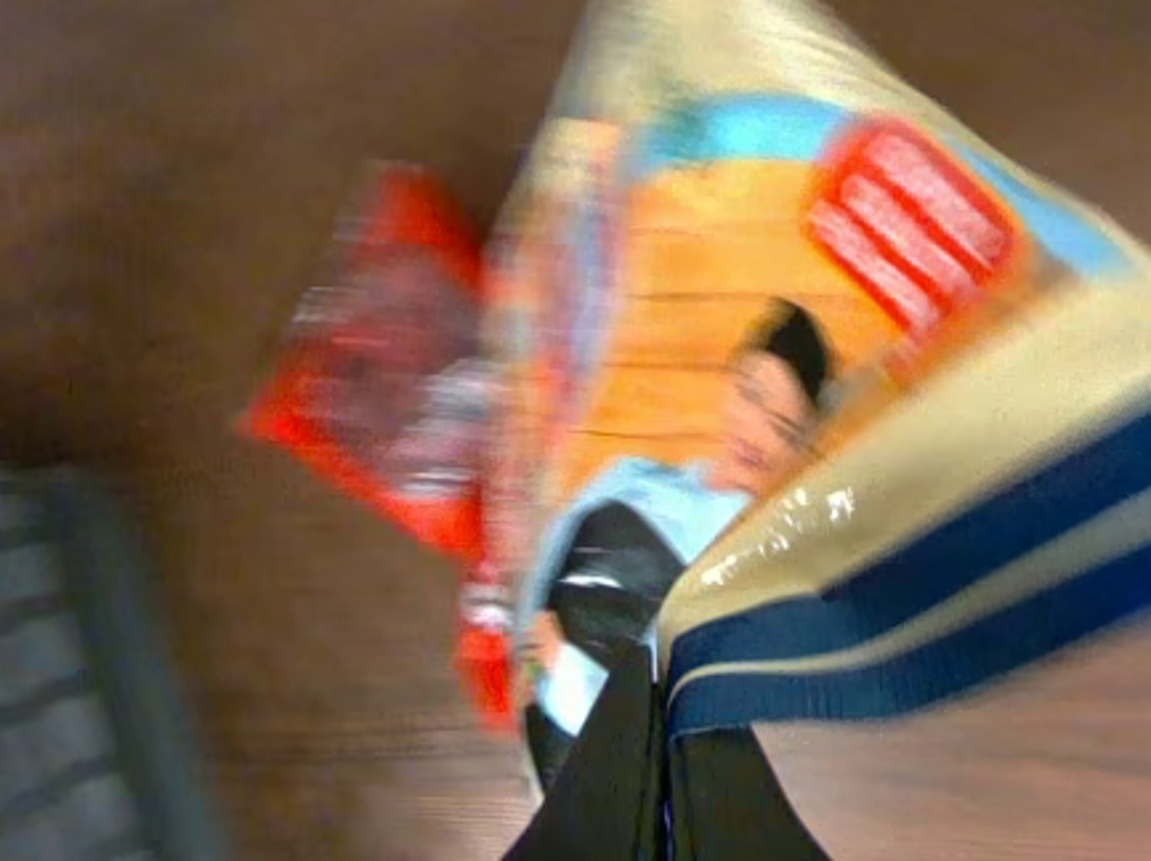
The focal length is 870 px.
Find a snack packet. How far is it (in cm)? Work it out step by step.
Pixel: (373, 399)
Endpoints: (358, 496), (478, 244)
Apparent span = √((478 − 358)² + (496 − 244)²) = 279 px
Physical span ≈ 9.3 cm
Distance = focal length × physical span ÷ apparent span = 870 × 9.3 ÷ 279 = 29.0 cm
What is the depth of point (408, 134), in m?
0.292
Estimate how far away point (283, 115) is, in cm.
31.4
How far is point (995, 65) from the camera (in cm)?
21.3
